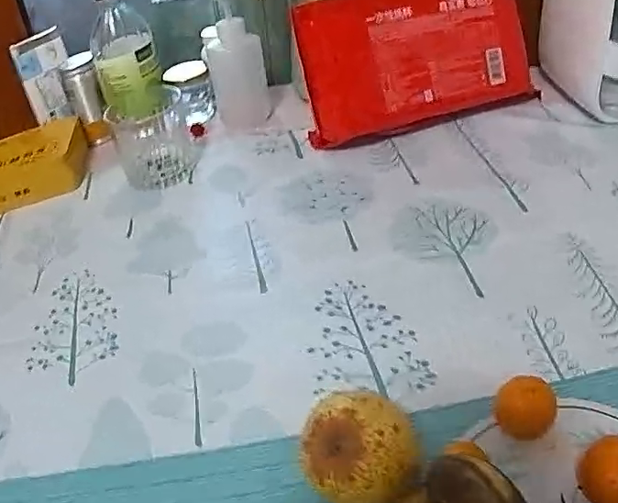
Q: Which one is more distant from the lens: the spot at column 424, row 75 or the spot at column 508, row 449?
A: the spot at column 424, row 75
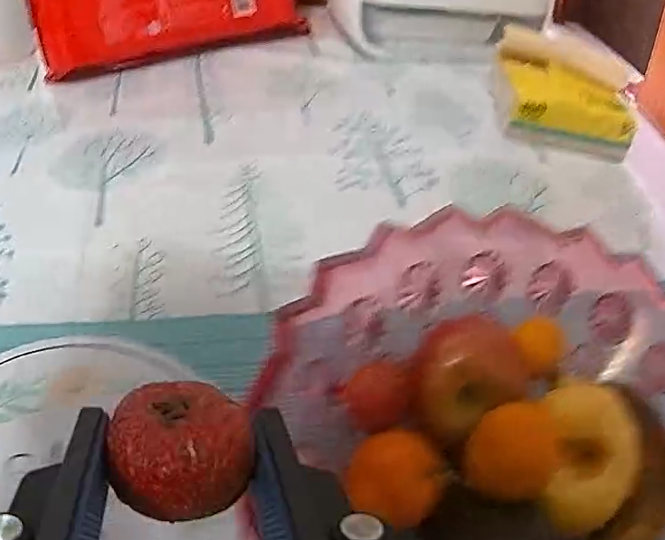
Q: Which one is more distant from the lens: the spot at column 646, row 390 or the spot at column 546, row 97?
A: the spot at column 546, row 97
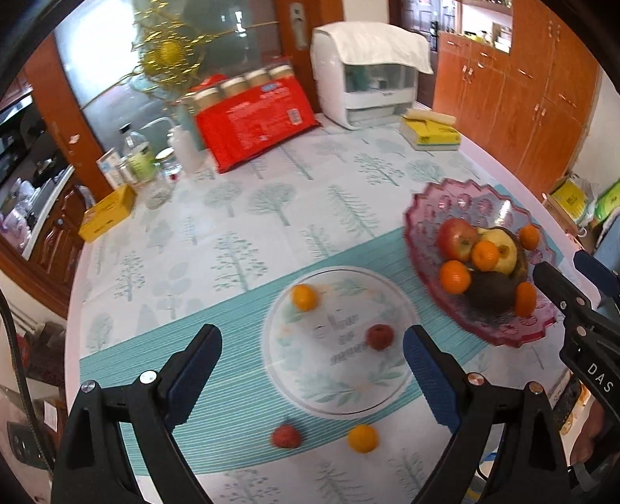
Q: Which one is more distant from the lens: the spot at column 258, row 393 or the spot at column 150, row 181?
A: the spot at column 150, row 181
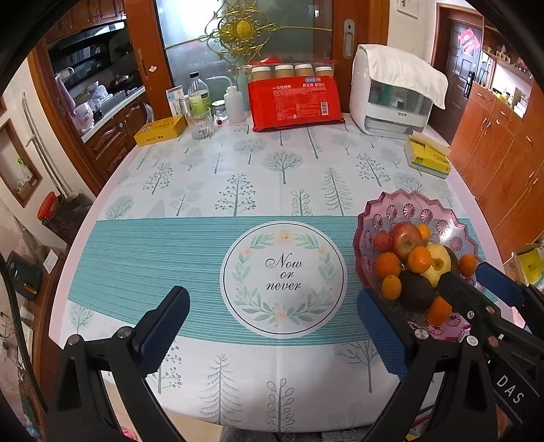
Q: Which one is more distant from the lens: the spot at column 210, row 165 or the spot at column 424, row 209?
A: the spot at column 210, row 165
